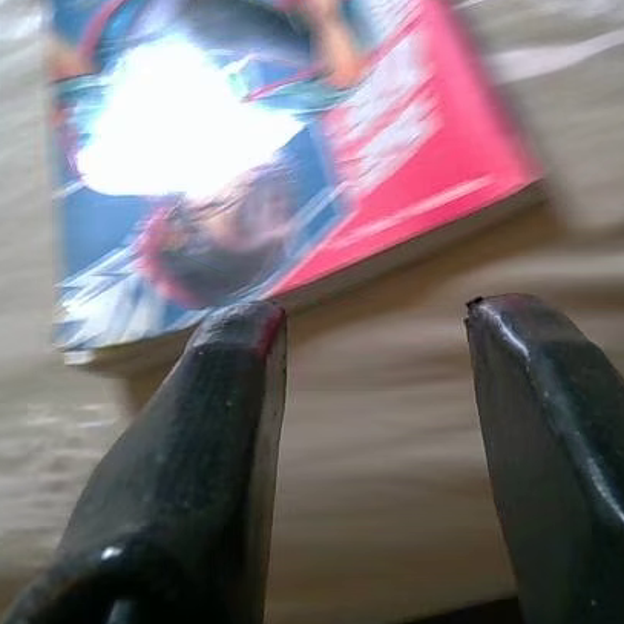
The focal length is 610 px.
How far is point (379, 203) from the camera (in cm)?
17.5
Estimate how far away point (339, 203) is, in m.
0.179
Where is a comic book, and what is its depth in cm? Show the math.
Location: (276, 112)
Edge pixels: (53, 149), (460, 29)
Size in the image = √((460 - 53)² + (149 - 29)²) = 424 px
True size ≈ 15.0 cm
Depth = focal length × true size / size in the image = 610 × 15.0 / 424 = 21.6 cm
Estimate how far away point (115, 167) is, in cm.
21.0
